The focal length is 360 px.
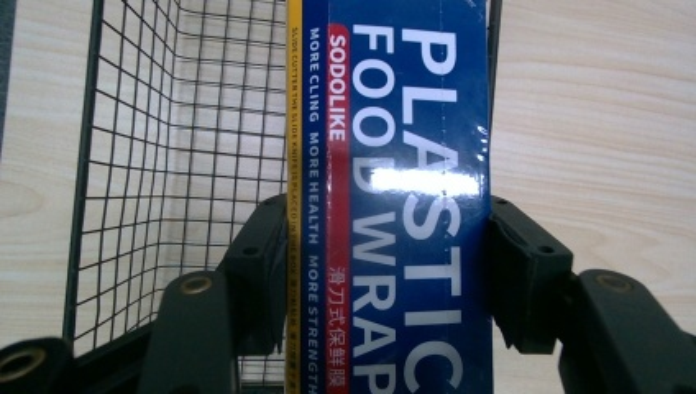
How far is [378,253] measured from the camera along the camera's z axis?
0.277ft

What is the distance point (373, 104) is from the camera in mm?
87

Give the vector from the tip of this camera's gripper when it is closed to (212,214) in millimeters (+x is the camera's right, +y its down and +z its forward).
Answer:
(-87, 2, 89)

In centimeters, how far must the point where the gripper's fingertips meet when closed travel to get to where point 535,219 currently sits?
15.9

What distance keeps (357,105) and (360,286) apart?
43mm

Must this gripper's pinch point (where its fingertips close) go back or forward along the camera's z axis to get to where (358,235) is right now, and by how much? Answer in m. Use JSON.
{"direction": "back", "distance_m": 0.029}

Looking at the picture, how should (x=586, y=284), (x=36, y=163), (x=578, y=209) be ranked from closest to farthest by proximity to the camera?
(x=586, y=284)
(x=36, y=163)
(x=578, y=209)

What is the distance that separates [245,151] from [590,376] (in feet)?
0.60

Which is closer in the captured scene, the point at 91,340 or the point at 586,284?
the point at 586,284

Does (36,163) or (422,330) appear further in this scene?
(36,163)

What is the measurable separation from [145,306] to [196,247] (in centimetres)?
4.3

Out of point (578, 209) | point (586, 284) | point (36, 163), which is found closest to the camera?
point (586, 284)

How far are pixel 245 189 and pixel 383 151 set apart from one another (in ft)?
0.45

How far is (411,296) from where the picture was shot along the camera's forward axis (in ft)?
0.28

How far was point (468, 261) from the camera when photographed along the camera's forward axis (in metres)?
0.09

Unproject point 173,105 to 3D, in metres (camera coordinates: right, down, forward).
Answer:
(-0.098, -0.051, 0.198)

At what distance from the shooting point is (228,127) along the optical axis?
202 millimetres

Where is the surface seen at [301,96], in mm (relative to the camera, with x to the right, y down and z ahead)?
(-12, -25, 88)

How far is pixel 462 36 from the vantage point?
92 mm

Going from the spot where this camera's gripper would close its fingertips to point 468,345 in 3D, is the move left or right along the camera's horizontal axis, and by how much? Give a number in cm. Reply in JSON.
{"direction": "right", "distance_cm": 1.9}

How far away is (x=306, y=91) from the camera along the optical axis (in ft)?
0.29

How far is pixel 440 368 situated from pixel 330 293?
31mm

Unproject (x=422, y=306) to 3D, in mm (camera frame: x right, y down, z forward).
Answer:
(18, 26, 84)

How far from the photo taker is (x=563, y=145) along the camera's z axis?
22.8cm

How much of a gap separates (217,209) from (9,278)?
116 mm

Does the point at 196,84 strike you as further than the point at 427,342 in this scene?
Yes

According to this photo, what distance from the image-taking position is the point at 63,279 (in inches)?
7.71
